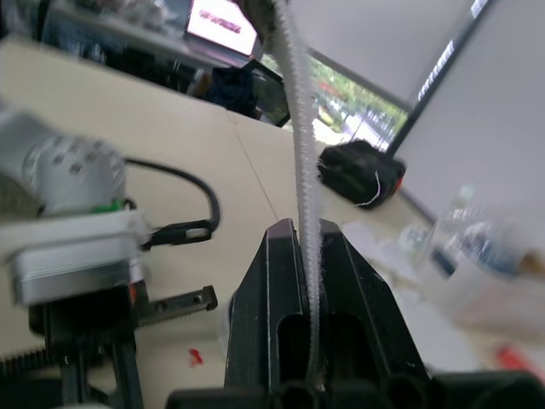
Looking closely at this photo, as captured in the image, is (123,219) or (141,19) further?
(141,19)

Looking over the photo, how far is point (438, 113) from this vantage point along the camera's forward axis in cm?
81.2

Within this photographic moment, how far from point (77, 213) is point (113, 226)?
29 mm

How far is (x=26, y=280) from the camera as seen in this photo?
0.416 feet

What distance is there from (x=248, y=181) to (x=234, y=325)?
1.426ft

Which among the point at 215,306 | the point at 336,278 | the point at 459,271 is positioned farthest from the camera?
the point at 459,271

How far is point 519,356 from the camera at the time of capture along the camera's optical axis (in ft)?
1.323

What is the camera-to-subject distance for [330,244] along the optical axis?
75mm

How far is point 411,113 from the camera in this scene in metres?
0.860

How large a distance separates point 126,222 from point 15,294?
50 millimetres

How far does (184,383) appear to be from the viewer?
202 mm

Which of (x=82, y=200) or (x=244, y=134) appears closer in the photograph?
(x=82, y=200)

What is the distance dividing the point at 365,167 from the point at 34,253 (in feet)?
1.782

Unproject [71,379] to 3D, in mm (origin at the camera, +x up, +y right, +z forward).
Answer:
(-78, -92, 151)

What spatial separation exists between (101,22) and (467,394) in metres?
1.345

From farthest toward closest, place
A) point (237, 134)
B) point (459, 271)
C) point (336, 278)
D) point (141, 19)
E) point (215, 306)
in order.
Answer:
point (141, 19)
point (237, 134)
point (459, 271)
point (215, 306)
point (336, 278)

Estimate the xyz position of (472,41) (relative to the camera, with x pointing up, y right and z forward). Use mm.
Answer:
(398, 471, 777)

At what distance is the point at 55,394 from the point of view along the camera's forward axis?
0.495 feet

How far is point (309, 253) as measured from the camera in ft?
0.226

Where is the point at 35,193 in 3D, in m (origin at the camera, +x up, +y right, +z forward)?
(0.008, -0.120, 0.165)

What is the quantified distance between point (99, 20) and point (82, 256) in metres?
1.243

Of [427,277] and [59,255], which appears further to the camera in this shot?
[427,277]

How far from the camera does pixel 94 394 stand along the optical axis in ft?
0.504
